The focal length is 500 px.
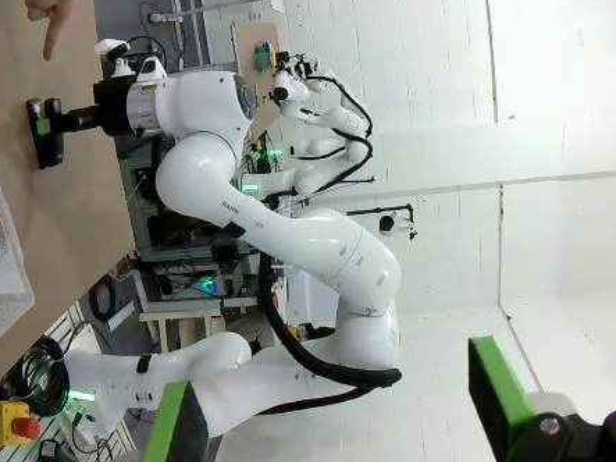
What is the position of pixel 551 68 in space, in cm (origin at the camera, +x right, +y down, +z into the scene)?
(179.1, -119.0, 328.9)

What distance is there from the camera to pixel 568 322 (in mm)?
3555

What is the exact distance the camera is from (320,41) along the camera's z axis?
11.593 ft

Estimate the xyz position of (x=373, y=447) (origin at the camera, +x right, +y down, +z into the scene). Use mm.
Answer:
(404, 1337, 2911)

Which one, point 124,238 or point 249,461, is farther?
point 249,461

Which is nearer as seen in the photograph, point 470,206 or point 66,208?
point 66,208

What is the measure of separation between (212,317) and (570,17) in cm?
322.8

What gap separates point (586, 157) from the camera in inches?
136.26

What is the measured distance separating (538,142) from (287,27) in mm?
2076

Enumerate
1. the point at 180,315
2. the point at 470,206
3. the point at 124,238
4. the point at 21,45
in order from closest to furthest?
the point at 21,45, the point at 124,238, the point at 180,315, the point at 470,206

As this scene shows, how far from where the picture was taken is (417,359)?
364.3 cm

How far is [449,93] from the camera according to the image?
11.519 ft

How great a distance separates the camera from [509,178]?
11.919ft

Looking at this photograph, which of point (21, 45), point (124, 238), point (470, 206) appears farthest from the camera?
point (470, 206)

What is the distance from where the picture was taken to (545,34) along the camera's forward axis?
126.28 inches

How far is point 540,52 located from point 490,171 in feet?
3.245

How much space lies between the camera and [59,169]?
842 mm

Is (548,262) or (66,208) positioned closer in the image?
(66,208)

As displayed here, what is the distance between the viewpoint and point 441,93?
3520 mm

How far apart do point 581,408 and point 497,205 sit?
1.682m

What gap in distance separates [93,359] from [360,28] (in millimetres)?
3153

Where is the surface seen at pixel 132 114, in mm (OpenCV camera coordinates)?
(-257, -170, 697)

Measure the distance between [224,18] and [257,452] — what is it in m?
3.150
